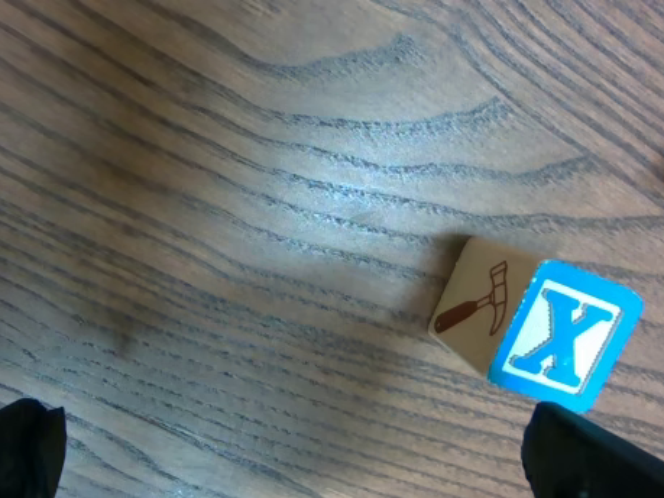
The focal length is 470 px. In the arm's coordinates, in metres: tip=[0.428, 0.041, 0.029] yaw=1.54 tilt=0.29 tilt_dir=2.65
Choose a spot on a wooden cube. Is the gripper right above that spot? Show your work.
Wooden cube: pixel (537, 320)
Spot straight below the gripper: (255, 357)
Error right in the picture ≈ 0.060 m
Error up in the picture ≈ 0.019 m
Picture right, in the arm's axes = (cos(yaw), sin(yaw)) = (cos(1.54), sin(1.54)) = (0.031, 1.000)
Picture up, in the arm's axes = (-sin(yaw), cos(yaw)) = (-1.000, 0.031)
Move = error right × picture right + error up × picture up = 0.060 × (0.031, 1.000) + 0.019 × (-1.000, 0.031) = (-0.017, 0.061) m
Goal = tip + move = (0.428, 0.041) + (-0.017, 0.061) = (0.411, 0.102) m
Length of the move = √((-0.017)² + 0.061²) = 0.063 m
Lined up (within 0.02 m)? 0.063 ≥ 0.02, so no
